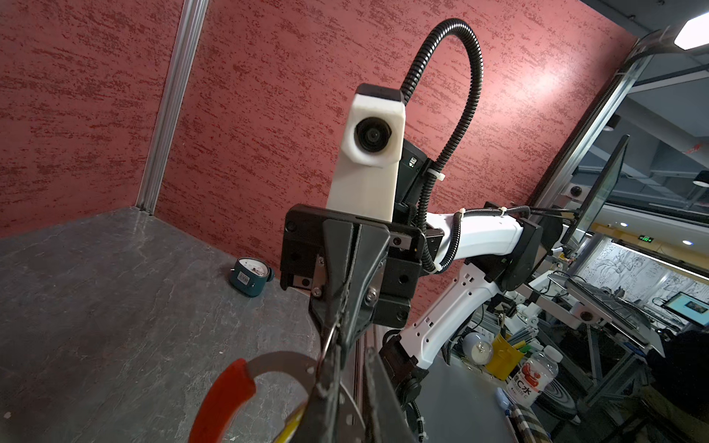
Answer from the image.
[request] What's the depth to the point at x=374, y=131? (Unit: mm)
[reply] 149 mm
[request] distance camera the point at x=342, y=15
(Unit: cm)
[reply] 62.5 cm
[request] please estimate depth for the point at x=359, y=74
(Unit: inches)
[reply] 25.8 in
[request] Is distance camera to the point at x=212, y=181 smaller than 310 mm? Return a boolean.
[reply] false
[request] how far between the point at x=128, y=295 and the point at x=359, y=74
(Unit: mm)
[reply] 685 mm
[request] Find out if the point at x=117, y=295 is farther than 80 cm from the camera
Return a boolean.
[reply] false
